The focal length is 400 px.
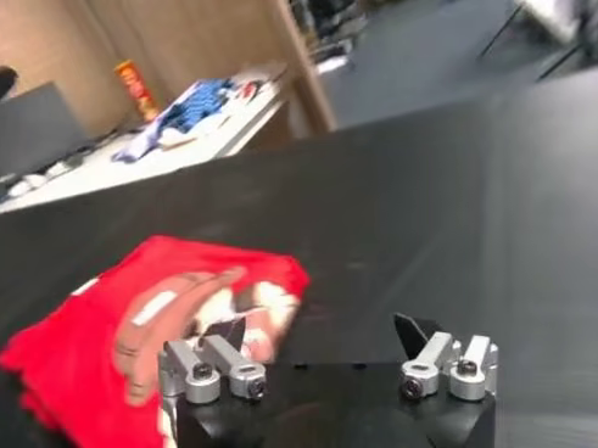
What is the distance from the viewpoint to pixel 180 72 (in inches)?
59.17

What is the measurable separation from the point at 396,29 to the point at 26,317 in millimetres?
5130

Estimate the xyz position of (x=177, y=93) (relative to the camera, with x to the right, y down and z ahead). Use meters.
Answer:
(-0.470, -0.503, 1.551)

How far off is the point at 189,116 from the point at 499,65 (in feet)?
8.103

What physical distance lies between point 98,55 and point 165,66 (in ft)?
1.789

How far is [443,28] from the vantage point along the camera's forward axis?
398.5cm

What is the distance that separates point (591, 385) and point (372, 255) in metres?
0.182

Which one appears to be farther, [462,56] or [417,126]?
[462,56]

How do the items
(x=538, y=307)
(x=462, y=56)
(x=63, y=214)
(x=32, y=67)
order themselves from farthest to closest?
(x=462, y=56), (x=32, y=67), (x=63, y=214), (x=538, y=307)

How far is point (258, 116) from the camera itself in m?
1.025

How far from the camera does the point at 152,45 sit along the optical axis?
1.453 metres

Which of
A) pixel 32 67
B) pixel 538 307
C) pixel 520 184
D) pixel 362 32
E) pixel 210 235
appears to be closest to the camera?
pixel 538 307

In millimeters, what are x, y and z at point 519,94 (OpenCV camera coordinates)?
(258, -152, 466)

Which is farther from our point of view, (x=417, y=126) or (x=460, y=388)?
(x=417, y=126)

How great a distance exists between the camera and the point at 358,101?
3273 mm

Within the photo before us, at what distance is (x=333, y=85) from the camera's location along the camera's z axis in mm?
3953

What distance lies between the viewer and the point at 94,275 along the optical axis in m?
0.548

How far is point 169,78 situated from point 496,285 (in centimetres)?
152.0

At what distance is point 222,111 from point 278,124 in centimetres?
27.2

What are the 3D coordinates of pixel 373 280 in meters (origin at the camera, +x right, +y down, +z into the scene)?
(0.060, 0.046, 0.322)

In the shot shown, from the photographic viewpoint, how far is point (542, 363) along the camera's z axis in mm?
213

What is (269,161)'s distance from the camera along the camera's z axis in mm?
627

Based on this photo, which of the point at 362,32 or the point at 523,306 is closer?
the point at 523,306
